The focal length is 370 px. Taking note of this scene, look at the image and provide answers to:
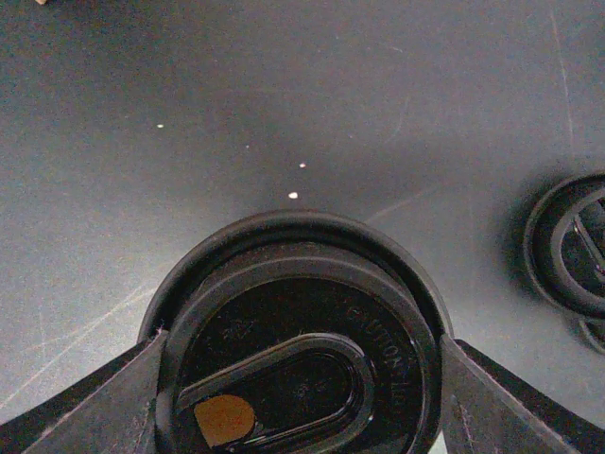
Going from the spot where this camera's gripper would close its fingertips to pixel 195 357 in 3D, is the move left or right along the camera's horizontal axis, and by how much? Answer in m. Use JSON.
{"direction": "left", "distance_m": 0.028}

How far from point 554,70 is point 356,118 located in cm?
12.7

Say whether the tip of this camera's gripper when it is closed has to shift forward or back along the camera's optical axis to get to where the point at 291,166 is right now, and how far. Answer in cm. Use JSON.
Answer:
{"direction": "forward", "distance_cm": 11.2}

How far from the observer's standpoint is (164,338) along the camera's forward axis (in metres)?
0.089

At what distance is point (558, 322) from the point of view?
23.7 cm

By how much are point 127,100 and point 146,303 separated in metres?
0.109

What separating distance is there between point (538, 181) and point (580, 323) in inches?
3.69

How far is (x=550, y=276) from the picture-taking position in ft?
0.692

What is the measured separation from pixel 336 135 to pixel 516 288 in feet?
0.486

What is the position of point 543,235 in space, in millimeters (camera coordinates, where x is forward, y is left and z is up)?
(212, -138, -3)

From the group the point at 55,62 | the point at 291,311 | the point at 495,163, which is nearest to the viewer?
the point at 291,311

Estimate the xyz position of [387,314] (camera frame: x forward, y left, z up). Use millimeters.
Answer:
(94, -21, -21)

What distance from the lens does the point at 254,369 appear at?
0.095 m

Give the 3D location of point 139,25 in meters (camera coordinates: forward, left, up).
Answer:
(0.192, 0.086, 0.107)

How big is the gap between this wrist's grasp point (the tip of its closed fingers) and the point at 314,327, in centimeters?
0.8

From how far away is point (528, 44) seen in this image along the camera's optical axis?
21.9cm

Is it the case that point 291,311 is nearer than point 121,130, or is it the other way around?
point 291,311

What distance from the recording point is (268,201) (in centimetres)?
20.7

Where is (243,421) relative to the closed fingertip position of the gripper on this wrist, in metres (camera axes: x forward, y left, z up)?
(0.002, 0.017, -0.017)

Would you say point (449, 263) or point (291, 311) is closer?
point (291, 311)

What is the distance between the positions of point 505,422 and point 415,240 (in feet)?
0.535

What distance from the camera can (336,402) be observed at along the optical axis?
4.01 inches

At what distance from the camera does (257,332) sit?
0.095 metres

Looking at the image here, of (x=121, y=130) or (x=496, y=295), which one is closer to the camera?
(x=121, y=130)

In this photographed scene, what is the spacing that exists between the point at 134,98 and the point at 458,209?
0.631 feet

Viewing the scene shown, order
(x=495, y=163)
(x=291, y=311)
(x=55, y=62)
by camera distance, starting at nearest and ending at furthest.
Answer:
1. (x=291, y=311)
2. (x=55, y=62)
3. (x=495, y=163)

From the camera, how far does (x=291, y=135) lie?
0.676 ft
